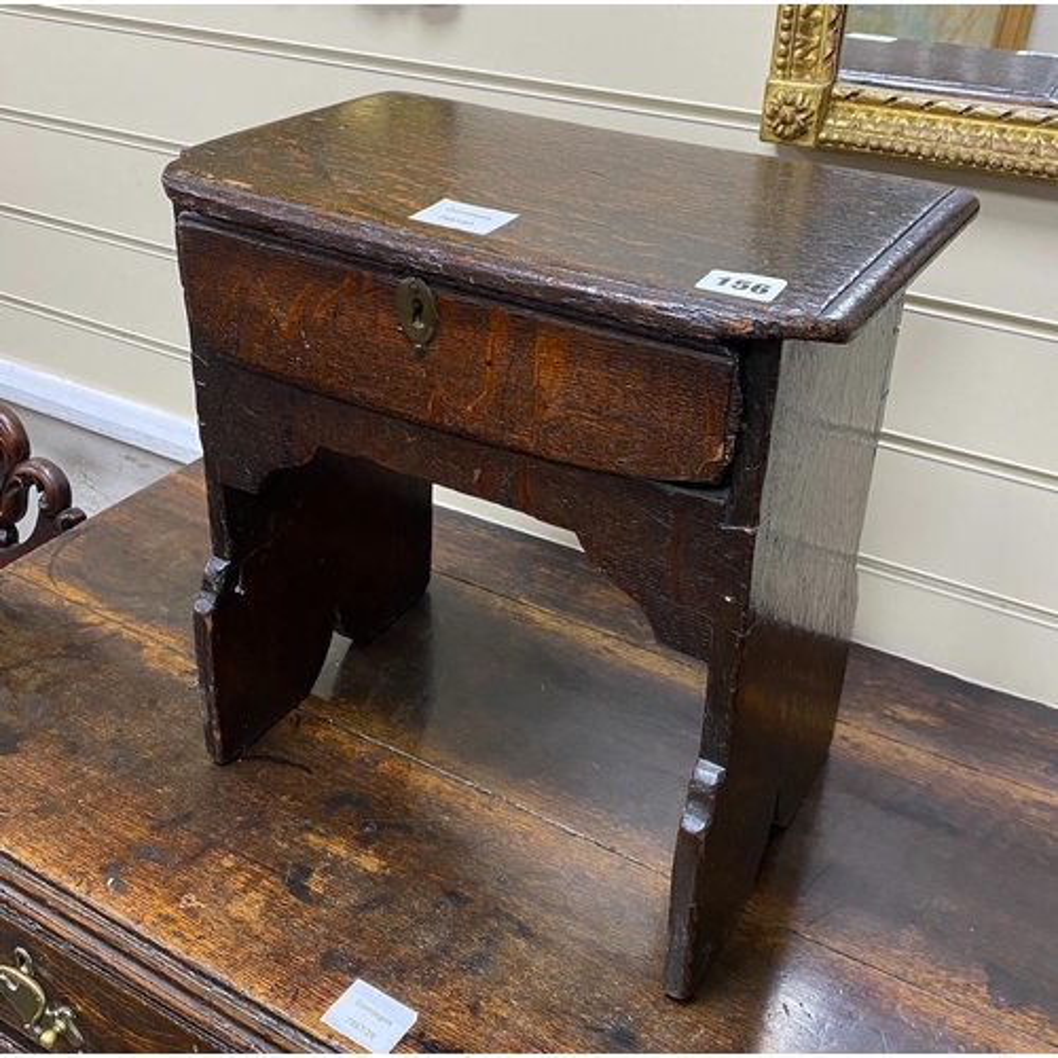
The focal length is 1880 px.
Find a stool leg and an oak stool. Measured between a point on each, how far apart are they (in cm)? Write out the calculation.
Stool leg: pixel (745, 779), depth ≈ 100.6 cm
Oak stool: pixel (546, 411), depth ≈ 92.3 cm
Difference in the image plane ≈ 22.0 cm
Depth difference = 100.6 − 92.3 = 8.3 cm
Total distance = √(difference in the image plane² + depth difference²) = √(22.0² + 8.3²) = 23.5 cm
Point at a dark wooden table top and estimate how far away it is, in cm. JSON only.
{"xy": [578, 214], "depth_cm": 96.3}
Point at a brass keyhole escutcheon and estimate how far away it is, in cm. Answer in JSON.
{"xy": [417, 314], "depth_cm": 93.6}
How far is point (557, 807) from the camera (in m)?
1.141
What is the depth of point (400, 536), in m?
1.287
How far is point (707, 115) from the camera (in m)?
1.245
